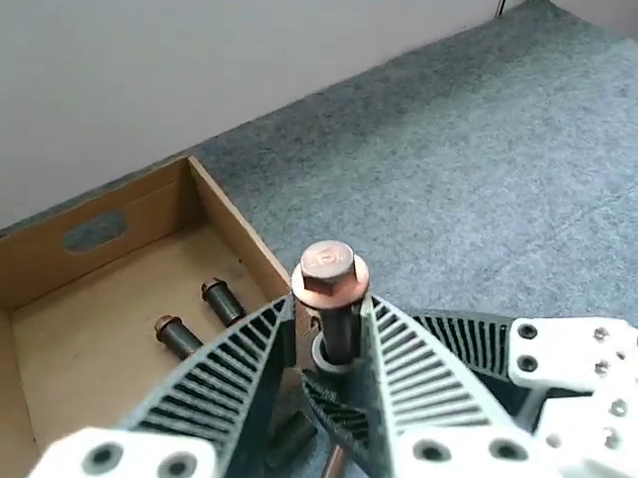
Input: Quick one: depth of pixel (531,226)? Use mm.
Output: about 354 millimeters
Input: depth of pixel (40,416)
Use mm.
Output: about 277 millimeters
Input: What's the depth of pixel (450,274) in this frame? Use mm.
Output: about 326 millimeters
Input: ok so pixel (495,24) and pixel (38,277), which one is further away from the camera in this shot
Output: pixel (495,24)
Input: Between pixel (229,77) and pixel (40,416), what's the distance? Use mm.
Output: about 332 millimeters
Input: Give me the range from the camera to pixel (545,466). Use mm.
Output: about 70 millimeters
Input: depth from camera for pixel (229,77)
Use mm.
Output: about 455 millimeters
Input: What distance is there between pixel (545,466) and pixel (450,274)? Use mm.
Output: about 264 millimeters
